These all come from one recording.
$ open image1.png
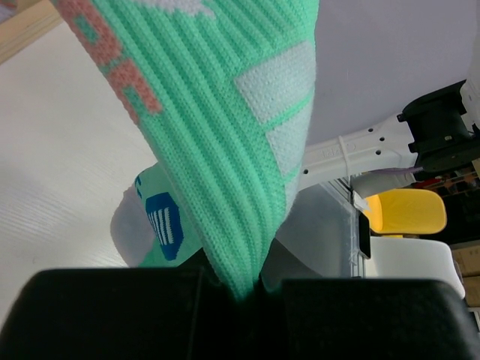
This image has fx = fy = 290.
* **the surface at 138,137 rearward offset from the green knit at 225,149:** 16 inches.
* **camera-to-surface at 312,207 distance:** 31 inches.
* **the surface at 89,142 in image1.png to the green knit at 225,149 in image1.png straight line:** 16 inches.
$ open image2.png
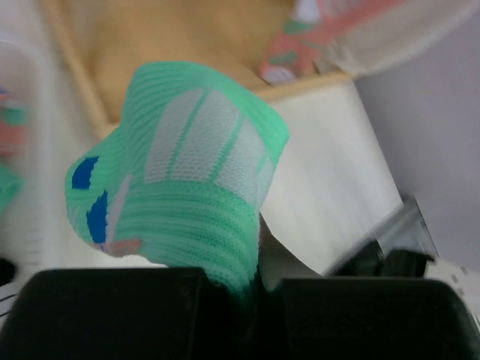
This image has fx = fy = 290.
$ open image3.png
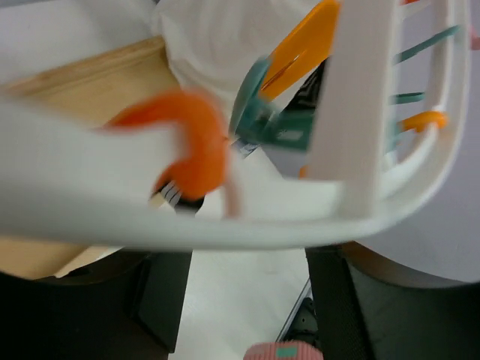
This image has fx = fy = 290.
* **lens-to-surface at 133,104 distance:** 20 inches.
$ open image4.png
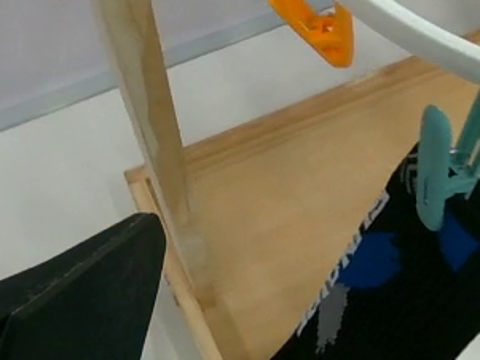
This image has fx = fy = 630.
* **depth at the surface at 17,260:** 25 inches.
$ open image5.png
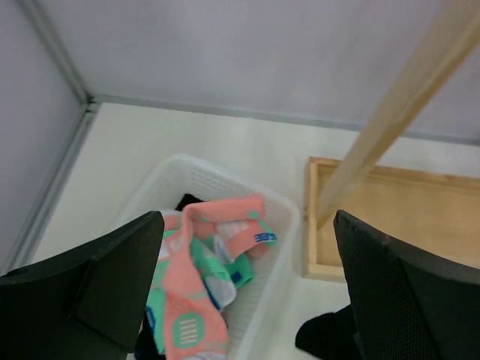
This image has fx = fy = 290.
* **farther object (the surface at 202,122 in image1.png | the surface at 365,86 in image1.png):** The surface at 365,86 in image1.png.
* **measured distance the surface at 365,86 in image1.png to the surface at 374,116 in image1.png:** 4 inches.
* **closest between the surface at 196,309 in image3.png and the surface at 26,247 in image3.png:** The surface at 26,247 in image3.png.
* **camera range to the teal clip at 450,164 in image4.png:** 9 inches.
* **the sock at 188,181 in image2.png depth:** 3 inches.
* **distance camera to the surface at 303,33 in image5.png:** 21 inches.
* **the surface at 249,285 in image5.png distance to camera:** 20 inches.
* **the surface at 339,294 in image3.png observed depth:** 3 inches.
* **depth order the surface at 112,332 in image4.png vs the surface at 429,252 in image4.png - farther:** The surface at 429,252 in image4.png.
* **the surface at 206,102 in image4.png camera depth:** 28 inches.
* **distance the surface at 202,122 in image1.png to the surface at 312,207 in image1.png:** 30 inches.
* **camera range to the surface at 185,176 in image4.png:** 14 inches.
